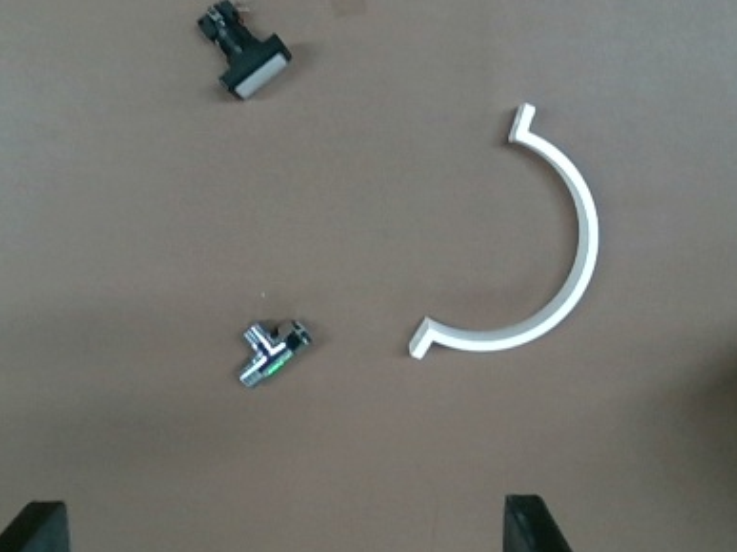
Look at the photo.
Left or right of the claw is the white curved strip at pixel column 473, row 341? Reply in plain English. Right!
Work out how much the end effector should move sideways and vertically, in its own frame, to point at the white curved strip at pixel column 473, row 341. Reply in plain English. It's 10.7 cm right and 4.5 cm down in the gripper's frame.
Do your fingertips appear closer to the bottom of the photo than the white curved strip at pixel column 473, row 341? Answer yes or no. Yes.
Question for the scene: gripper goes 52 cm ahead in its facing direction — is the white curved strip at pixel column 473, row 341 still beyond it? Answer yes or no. no
